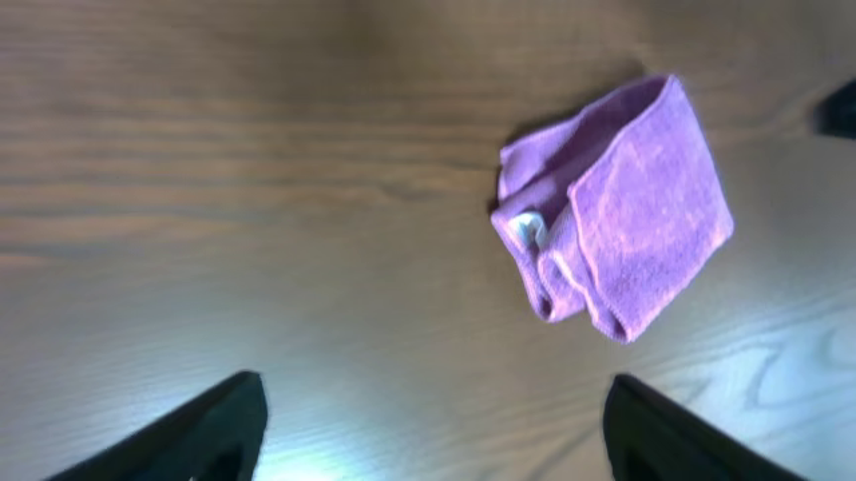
the cloth - width: 0.148 metres
the white tag at (531, 230) → the cloth at (618, 207) length: 0.054 metres
